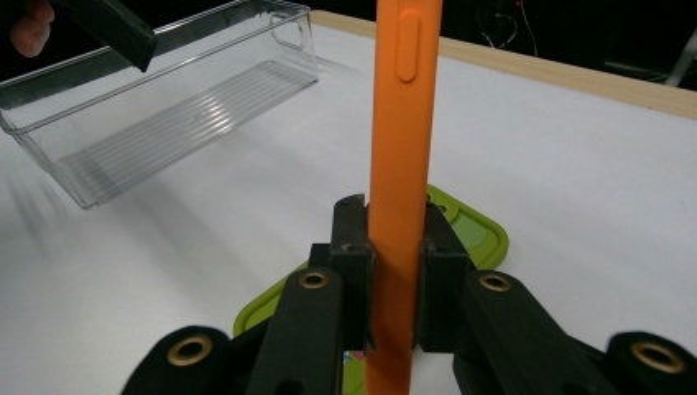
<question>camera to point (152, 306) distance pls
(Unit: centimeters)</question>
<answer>20.7 cm</answer>
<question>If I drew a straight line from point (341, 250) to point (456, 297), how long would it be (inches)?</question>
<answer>1.0 in</answer>
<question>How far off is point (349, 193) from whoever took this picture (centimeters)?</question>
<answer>25.5 cm</answer>
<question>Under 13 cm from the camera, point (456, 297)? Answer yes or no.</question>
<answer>yes</answer>
